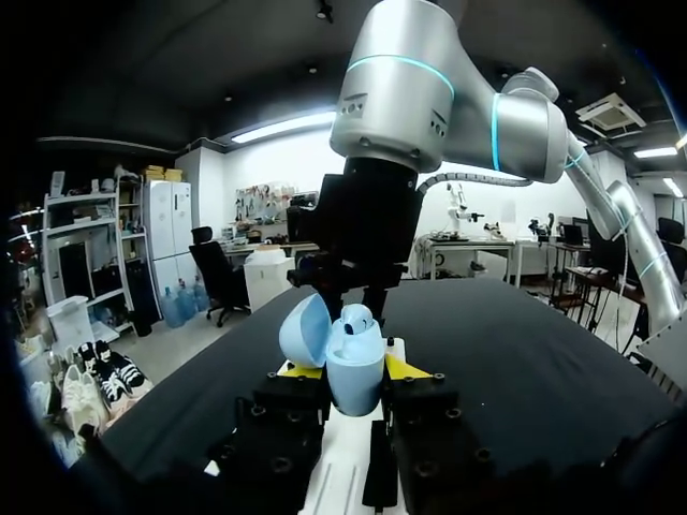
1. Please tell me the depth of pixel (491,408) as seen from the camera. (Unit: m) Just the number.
0.175
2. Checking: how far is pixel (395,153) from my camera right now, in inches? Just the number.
5.6
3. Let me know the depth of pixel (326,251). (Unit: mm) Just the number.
180
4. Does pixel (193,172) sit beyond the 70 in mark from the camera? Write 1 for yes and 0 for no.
1
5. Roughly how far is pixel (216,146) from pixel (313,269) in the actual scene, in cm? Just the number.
426.6
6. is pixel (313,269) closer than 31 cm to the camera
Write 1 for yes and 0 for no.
1
